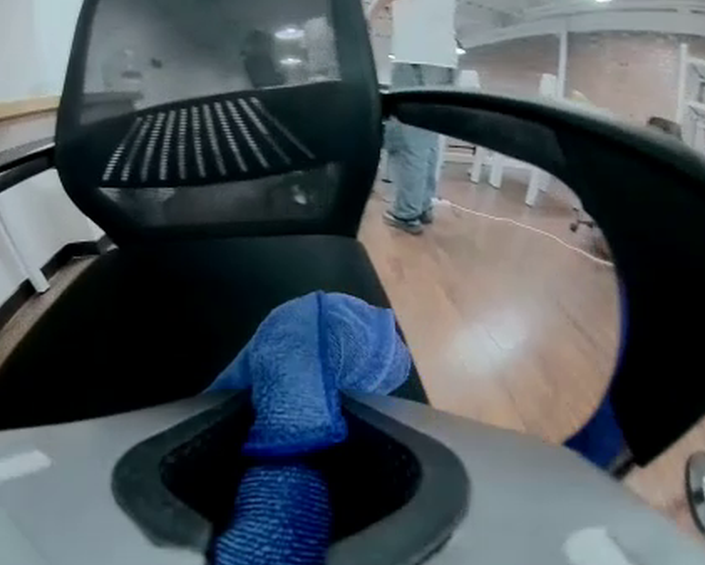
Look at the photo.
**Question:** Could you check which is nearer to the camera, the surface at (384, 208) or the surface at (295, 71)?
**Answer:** The surface at (295, 71).

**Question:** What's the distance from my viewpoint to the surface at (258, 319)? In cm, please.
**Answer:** Around 26.7 centimeters.

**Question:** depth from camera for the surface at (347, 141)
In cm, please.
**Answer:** Around 28.6 centimeters.

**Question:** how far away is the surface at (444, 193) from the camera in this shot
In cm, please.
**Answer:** Around 218.1 centimeters.

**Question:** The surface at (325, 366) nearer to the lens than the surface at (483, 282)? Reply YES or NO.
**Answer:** YES.

